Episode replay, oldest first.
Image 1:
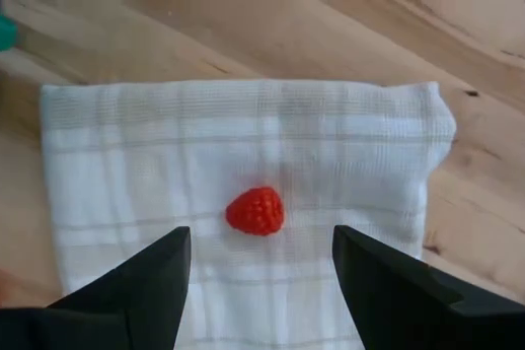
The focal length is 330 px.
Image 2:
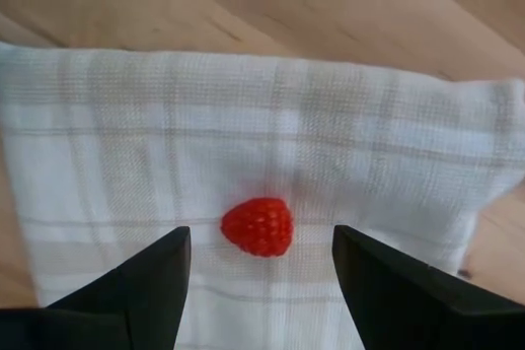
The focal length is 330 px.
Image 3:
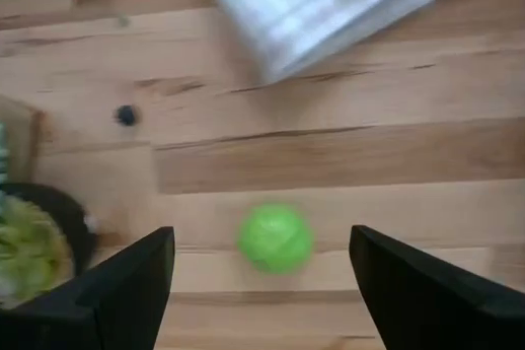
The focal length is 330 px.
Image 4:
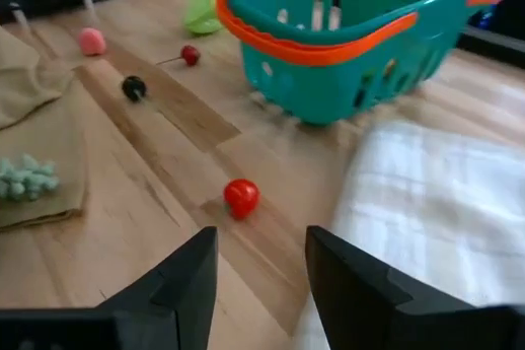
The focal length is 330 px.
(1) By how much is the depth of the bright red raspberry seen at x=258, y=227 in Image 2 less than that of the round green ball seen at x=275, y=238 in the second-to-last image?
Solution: 9.8 centimeters
